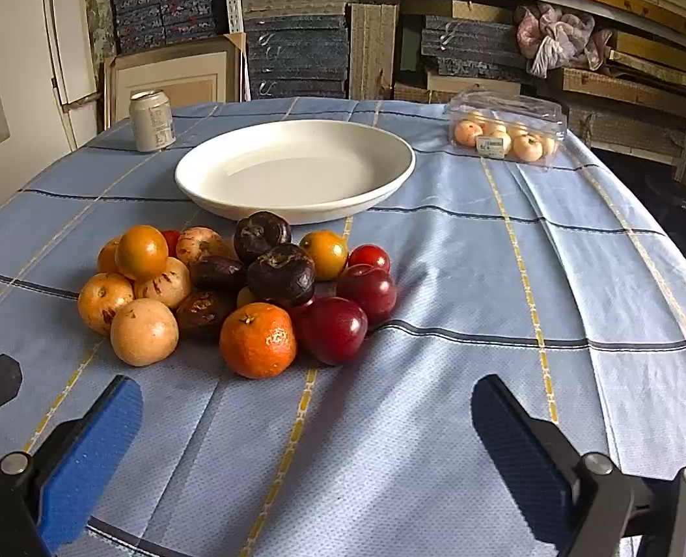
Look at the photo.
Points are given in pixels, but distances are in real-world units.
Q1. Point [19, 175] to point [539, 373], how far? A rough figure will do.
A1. Close to 163cm.

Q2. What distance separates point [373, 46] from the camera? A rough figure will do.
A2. I'd say 128cm.

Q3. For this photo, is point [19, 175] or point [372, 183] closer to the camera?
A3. Point [372, 183] is nearer the lens.

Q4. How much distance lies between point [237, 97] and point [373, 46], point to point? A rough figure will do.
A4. Straight line: 54cm.

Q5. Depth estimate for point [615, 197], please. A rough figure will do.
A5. 41cm from the camera.

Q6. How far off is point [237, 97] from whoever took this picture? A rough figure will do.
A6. 134cm.

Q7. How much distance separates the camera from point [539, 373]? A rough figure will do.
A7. About 23cm.

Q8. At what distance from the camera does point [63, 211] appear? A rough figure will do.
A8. It's 40cm away.

